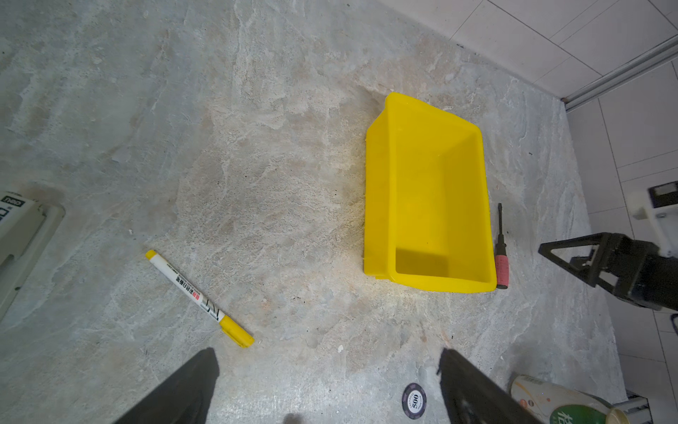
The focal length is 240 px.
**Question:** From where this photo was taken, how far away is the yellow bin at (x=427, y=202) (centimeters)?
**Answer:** The camera is 40.3 centimeters from the yellow bin at (x=427, y=202).

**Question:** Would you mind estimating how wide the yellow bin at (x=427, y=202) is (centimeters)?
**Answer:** About 18.5 centimeters across.

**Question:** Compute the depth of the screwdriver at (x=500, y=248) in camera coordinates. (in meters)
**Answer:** Estimated at 0.443 meters.

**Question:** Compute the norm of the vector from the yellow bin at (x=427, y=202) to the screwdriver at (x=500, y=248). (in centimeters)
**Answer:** Roughly 17.5 centimeters in a straight line.

